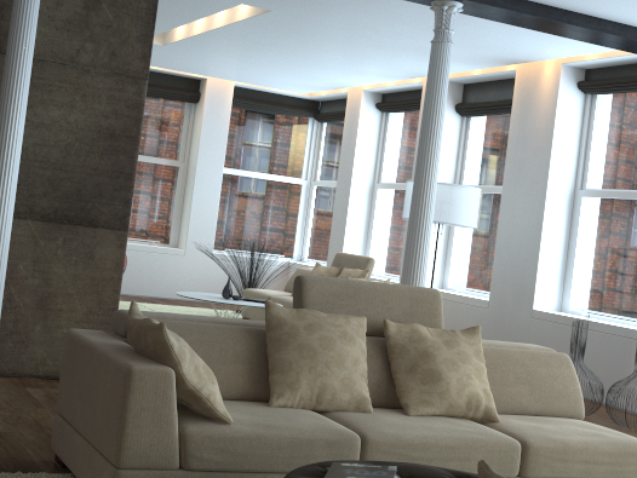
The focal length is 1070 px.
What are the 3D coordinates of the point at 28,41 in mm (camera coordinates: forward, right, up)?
(6335, -1741, 1184)

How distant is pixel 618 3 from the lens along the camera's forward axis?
753 cm

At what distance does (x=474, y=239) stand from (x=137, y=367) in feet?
26.8

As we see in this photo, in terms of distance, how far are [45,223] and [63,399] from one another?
7.64 ft

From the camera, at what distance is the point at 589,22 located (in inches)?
316

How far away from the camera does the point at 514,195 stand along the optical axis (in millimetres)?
10601

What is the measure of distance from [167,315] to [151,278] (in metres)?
9.48

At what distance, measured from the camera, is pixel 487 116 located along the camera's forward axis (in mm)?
11781

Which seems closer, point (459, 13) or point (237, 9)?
point (459, 13)

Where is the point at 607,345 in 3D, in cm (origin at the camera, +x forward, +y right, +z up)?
(924, 244, -90)

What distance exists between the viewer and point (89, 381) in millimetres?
4310

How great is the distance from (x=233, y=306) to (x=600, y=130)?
6024 millimetres

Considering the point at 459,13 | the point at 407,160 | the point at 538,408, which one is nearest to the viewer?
the point at 538,408

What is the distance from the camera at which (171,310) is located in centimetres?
1250

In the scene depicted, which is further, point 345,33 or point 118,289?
point 345,33

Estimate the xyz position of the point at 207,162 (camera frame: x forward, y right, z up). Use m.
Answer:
(14.39, -1.49, 1.03)

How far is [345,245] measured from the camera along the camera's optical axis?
44.8ft

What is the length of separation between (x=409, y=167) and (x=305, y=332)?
337 inches

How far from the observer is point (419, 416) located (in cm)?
483

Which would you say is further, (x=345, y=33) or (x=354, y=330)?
(x=345, y=33)

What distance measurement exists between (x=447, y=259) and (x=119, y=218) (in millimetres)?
5852

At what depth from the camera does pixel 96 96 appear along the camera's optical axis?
6.83 metres

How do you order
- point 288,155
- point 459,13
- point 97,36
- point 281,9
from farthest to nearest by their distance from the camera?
point 288,155
point 281,9
point 459,13
point 97,36
